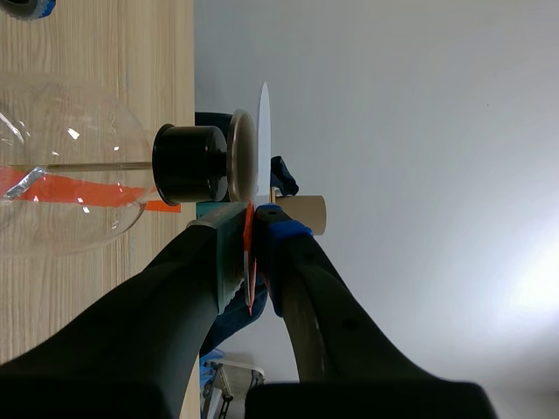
depth to the spot at <334, 51>	36.2 inches
distance from camera to the spot at <437, 286>	60.6 inches
the spot at <515, 177> distance to camera	44.4 inches
